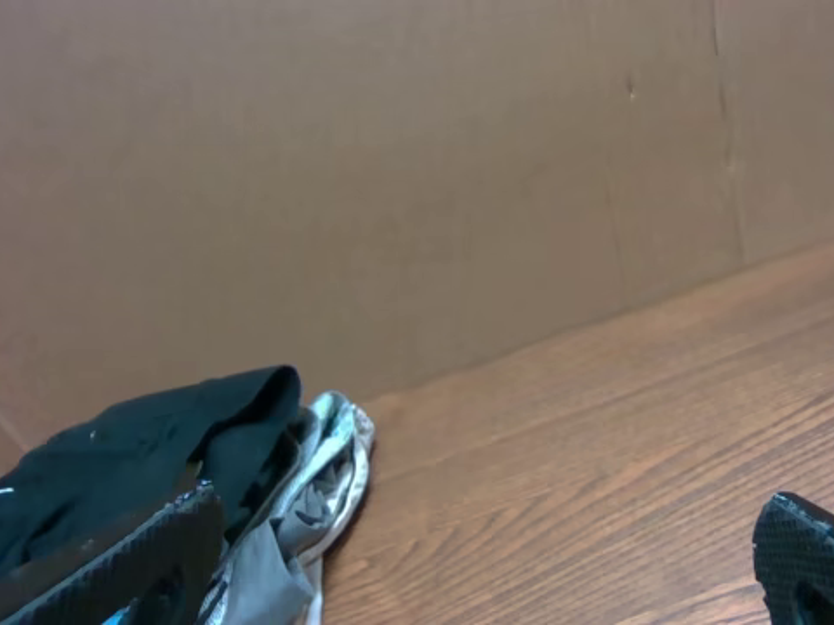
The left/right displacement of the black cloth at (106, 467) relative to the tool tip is 25 centimetres to the left.
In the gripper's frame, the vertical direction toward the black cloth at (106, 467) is down.
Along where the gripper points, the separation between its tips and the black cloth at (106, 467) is 21 centimetres.
